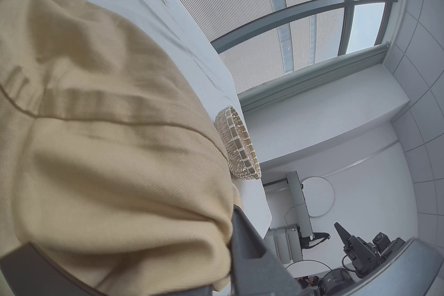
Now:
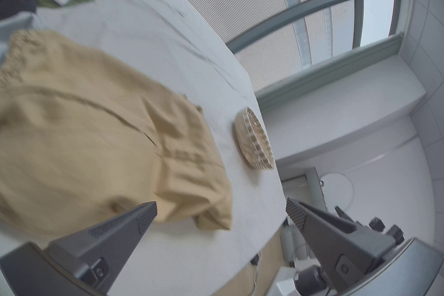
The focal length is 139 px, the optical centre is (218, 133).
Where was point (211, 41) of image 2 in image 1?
[193, 36]
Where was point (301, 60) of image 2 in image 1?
[283, 65]
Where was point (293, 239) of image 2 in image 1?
[275, 243]
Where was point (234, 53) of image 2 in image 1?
[218, 52]
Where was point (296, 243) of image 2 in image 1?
[278, 247]
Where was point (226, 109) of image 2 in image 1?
[207, 109]
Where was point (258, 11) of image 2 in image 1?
[245, 12]
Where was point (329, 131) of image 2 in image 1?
[310, 136]
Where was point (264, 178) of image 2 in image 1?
[248, 189]
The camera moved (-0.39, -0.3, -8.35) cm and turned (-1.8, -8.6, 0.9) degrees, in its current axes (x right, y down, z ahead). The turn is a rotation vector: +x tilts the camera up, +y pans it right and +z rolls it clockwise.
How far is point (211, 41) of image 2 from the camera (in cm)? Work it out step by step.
Same point in image 1: (193, 36)
Lens distortion: too large to triangulate
Depth by eye ≈ 76.0 cm
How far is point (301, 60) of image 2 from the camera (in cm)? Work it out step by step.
Same point in image 1: (283, 65)
Lens distortion: too large to triangulate
Depth by eye ≈ 140.1 cm
